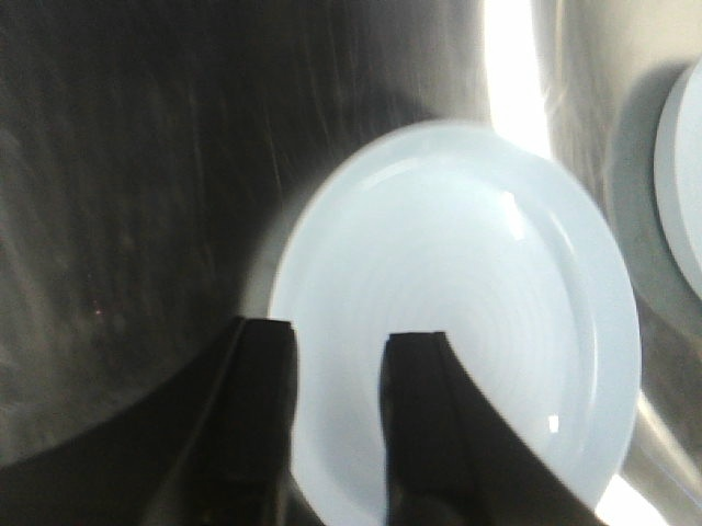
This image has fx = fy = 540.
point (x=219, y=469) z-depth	7.2 centimetres.
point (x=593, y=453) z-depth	24.9 centimetres.
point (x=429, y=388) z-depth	8.7 centimetres.
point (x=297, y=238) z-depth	20.1 centimetres.
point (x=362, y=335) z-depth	21.8 centimetres.
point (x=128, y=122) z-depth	19.5 centimetres.
